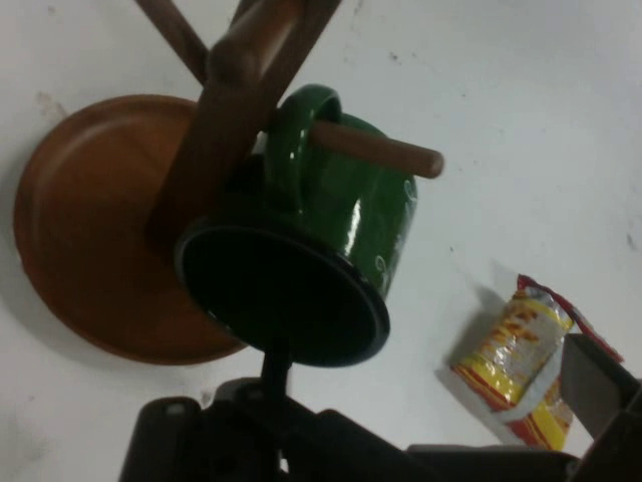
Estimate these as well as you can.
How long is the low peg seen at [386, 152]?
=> It comes to about 4.6 centimeters.
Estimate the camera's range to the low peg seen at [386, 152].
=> Depth: 19.8 centimeters.
